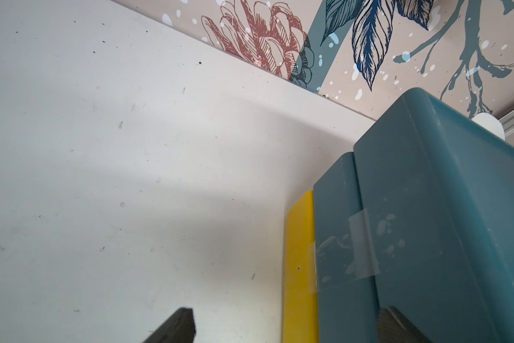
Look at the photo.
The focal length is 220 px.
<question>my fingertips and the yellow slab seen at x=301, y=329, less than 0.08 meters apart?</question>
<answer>No</answer>
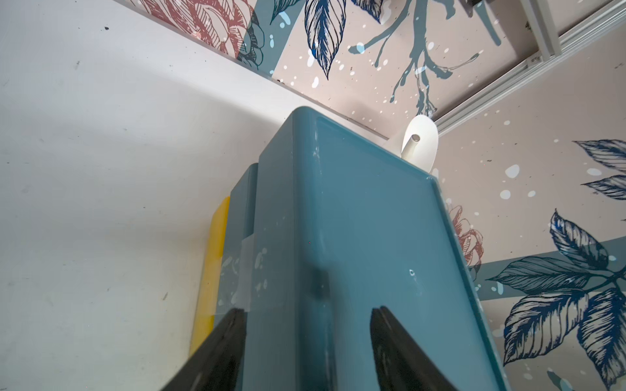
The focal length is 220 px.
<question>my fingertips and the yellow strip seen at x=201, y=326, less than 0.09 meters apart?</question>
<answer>No</answer>
